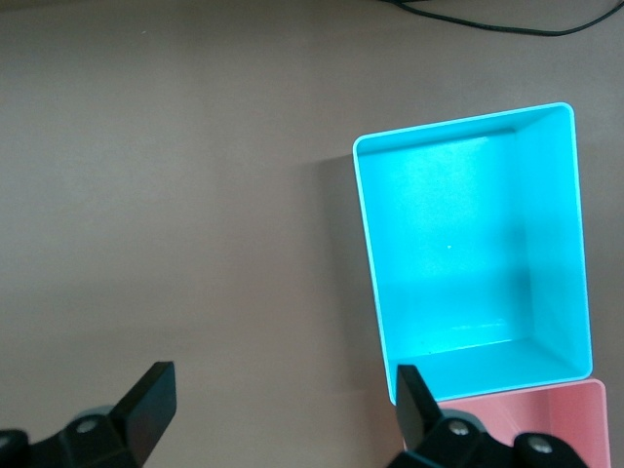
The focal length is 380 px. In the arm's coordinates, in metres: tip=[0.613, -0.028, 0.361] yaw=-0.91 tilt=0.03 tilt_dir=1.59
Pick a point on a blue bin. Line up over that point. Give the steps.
Blue bin: at (471, 200)
Going straight down, the gripper lands at: (309, 252)
Error right in the image ≈ 0.221 m
Error up in the image ≈ 0.071 m
Image right, in the arm's axes = (cos(yaw), sin(yaw)) = (cos(-0.91), sin(-0.91)) = (0.614, -0.790)
Image up, in the arm's axes = (-sin(yaw), cos(yaw)) = (0.790, 0.614)
Move = error right × image right + error up × image up = 0.221 × (0.614, -0.790) + 0.071 × (0.790, 0.614) = (0.192, -0.131) m
Target = tip + move = (0.613, -0.028) + (0.192, -0.131) = (0.805, -0.159) m
Length of the move = √(0.192² + (-0.131)²) = 0.232 m
Lined up before moving (within 0.02 m)? 0.232 ≥ 0.02, so no
